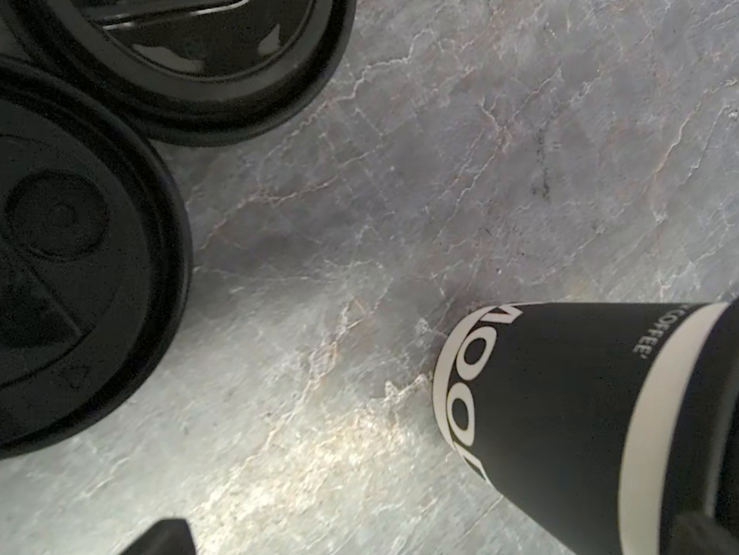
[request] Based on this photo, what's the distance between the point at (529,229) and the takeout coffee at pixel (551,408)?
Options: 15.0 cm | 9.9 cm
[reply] 9.9 cm
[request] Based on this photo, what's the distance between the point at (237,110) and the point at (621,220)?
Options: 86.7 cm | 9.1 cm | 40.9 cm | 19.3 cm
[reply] 19.3 cm
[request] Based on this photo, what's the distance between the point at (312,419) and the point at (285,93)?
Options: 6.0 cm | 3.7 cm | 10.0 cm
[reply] 10.0 cm
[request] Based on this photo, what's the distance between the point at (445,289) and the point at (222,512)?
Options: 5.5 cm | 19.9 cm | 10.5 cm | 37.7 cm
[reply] 10.5 cm
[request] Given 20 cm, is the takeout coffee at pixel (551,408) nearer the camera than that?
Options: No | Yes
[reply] Yes
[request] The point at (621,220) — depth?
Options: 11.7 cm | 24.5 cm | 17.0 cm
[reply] 24.5 cm
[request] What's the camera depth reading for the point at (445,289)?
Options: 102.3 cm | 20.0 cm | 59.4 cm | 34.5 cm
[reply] 20.0 cm
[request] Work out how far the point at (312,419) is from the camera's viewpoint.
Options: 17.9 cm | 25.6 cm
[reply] 17.9 cm
